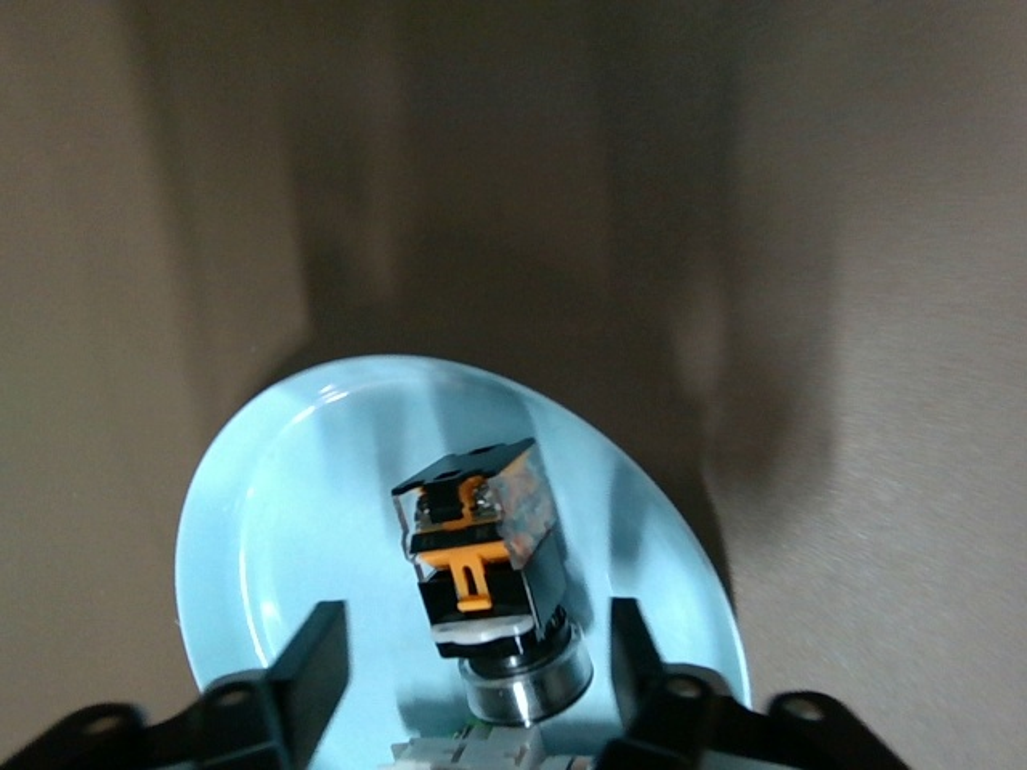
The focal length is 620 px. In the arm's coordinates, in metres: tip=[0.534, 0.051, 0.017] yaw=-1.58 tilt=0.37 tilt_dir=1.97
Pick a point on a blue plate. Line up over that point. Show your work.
Blue plate: at (291, 528)
Going straight down, the gripper lands at: (479, 627)
Error right in the image: about -0.076 m
Error up in the image: about 0.008 m
Image right, in the arm's axes = (cos(yaw), sin(yaw)) = (cos(-1.58), sin(-1.58)) = (-0.009, -1.000)
Image up, in the arm's axes = (-sin(yaw), cos(yaw)) = (1.000, -0.009)
Move = error right * image right + error up * image up = -0.076 * (-0.009, -1.000) + 0.008 * (1.000, -0.009) = (0.009, 0.076) m
New position = tip + move = (0.534, 0.051) + (0.009, 0.076) = (0.543, 0.127) m
Length of the move = sqrt(0.009^2 + 0.076^2) = 0.077 m
Lined up before the move (within 0.02 m)? 0.077 >= 0.02, so no
